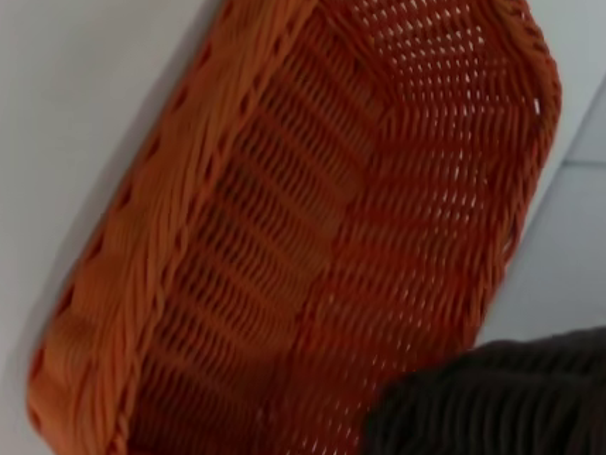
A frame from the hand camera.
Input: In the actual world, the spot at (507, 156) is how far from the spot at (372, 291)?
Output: 3.8 inches.
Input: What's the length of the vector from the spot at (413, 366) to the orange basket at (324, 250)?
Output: 2.9 inches.
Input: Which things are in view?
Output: An orange woven basket, a dark ridged gripper part, and a pale surface.
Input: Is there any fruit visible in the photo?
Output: No, none is visible.
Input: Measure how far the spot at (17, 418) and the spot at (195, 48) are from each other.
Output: 6.7 inches.
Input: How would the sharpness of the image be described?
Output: Somewhat soft and blurry.
